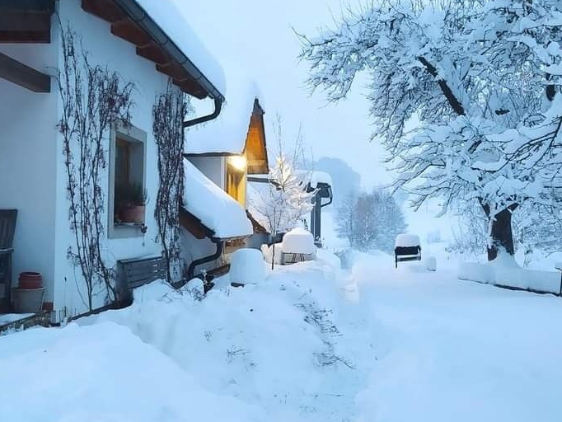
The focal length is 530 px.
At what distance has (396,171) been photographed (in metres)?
14.7

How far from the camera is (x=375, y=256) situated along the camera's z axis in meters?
32.5

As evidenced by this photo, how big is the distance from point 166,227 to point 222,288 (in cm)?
149

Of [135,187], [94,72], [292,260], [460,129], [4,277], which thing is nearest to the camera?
[4,277]

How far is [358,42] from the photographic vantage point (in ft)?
44.5

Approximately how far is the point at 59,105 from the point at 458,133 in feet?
27.5

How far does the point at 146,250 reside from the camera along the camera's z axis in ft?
27.9

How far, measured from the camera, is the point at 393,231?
56629mm

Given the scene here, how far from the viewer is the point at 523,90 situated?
13719mm

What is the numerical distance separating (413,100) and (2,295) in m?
11.6

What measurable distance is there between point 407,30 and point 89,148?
8993mm

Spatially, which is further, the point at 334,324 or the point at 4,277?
the point at 334,324

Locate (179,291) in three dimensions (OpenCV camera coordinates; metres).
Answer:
(-1.49, 1.18, 7.90)

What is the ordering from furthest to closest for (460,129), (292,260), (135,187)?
(292,260), (460,129), (135,187)

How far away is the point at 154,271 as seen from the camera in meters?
8.40

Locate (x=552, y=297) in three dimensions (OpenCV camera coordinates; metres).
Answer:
(4.97, 1.59, 9.47)

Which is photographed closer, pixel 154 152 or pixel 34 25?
pixel 34 25

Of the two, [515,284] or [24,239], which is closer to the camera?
[24,239]

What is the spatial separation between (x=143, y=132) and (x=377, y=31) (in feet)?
24.3

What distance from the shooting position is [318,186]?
32.3 metres

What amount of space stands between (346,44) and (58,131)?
31.0 feet

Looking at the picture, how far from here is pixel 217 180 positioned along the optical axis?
1435 cm

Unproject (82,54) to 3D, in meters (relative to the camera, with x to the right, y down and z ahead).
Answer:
(-2.29, -1.81, 6.33)
